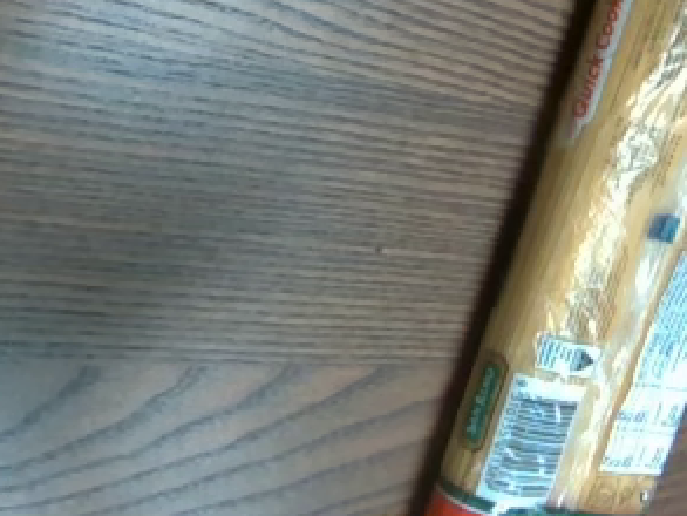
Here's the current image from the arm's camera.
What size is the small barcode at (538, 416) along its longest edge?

4.2 cm.

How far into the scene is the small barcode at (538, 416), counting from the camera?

24.4 cm.

